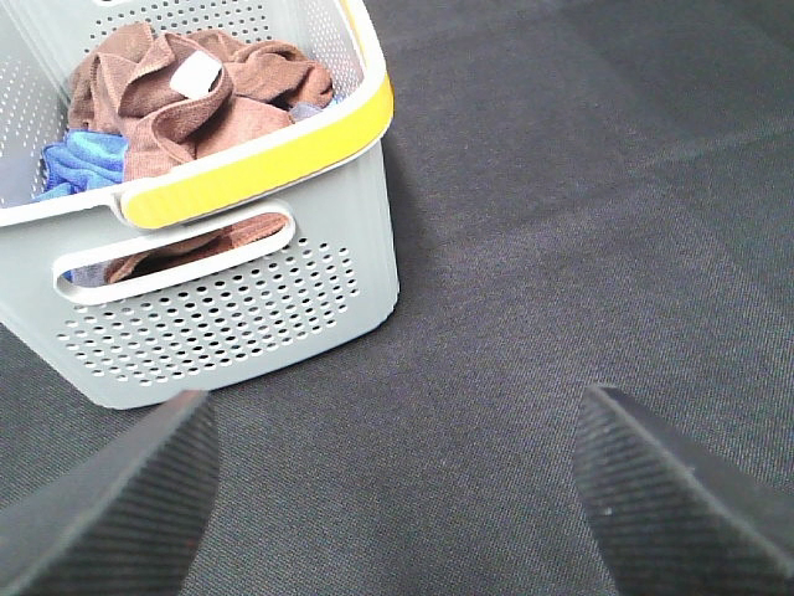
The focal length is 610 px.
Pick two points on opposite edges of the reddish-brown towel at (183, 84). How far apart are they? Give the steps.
Actual size: about 20.6 cm
Opposite edges: (73, 127), (288, 44)
Size in the image = sqrt((288 - 73)^2 + (127 - 44)^2) = 230 px
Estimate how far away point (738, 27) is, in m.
0.635
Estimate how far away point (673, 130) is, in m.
0.545
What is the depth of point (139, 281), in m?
0.328
